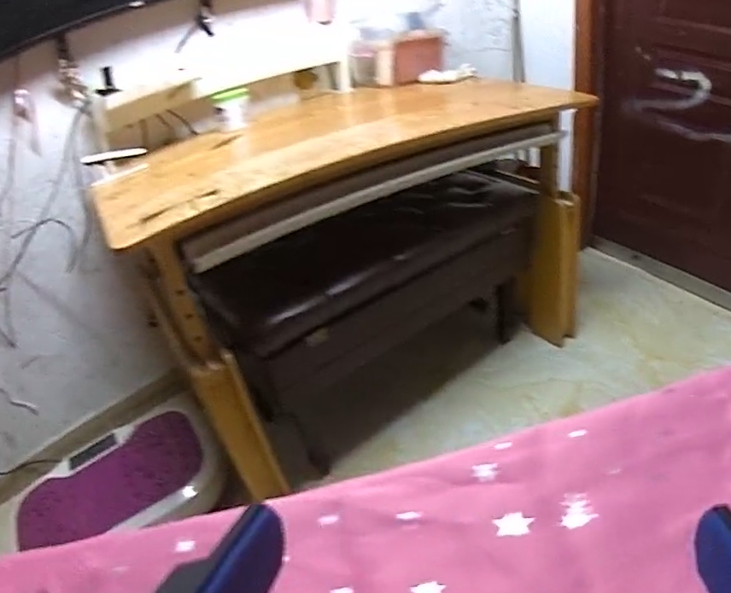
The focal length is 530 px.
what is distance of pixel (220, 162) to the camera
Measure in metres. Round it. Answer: 1.02m
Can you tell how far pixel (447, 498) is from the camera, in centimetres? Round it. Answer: 27cm
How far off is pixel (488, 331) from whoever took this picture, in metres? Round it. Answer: 1.63m
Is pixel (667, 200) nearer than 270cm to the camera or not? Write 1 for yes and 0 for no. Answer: 1
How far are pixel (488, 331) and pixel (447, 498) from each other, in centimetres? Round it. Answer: 140cm
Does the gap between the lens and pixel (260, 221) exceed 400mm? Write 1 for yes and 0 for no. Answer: 1
